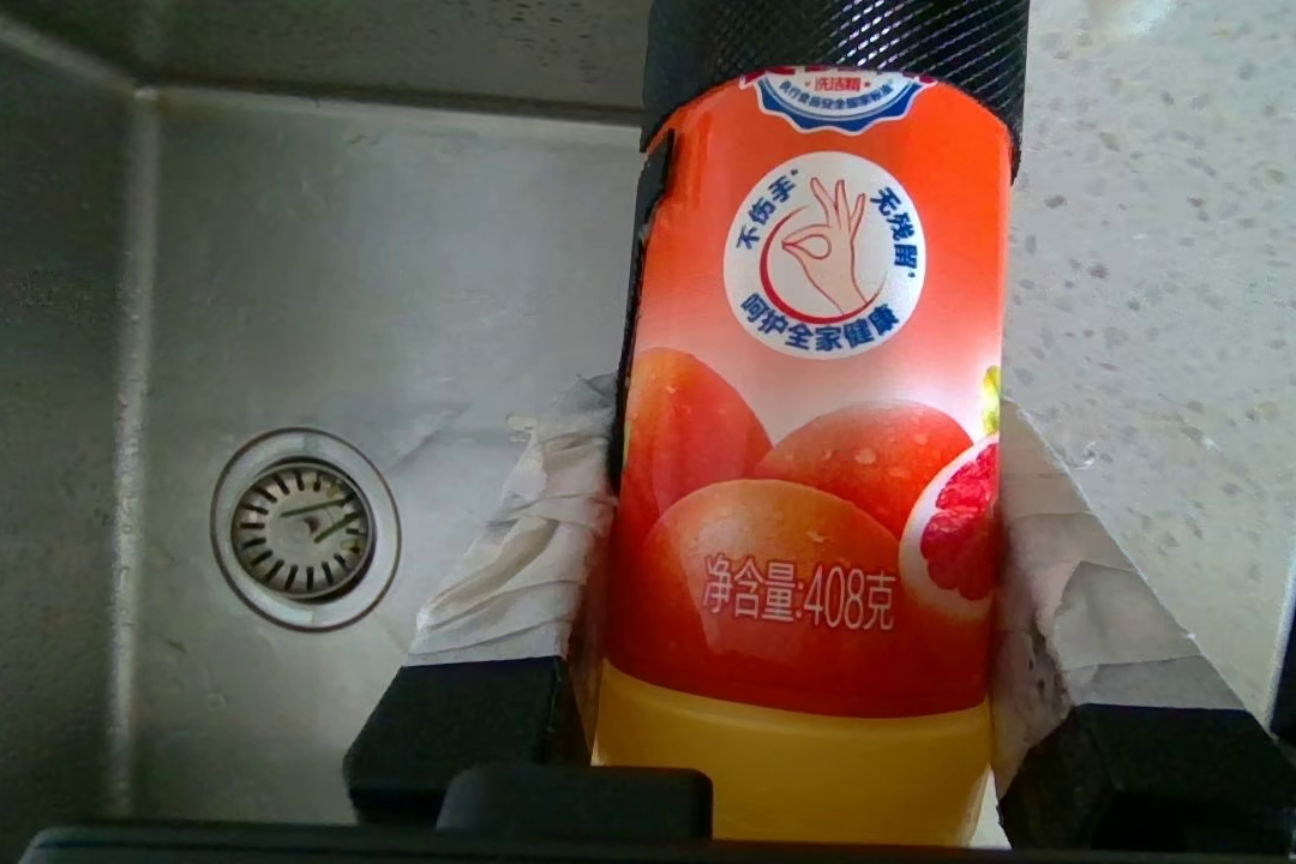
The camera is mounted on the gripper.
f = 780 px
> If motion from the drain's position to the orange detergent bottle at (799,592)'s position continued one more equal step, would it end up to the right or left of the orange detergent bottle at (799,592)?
Right.
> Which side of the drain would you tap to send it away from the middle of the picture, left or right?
Right.
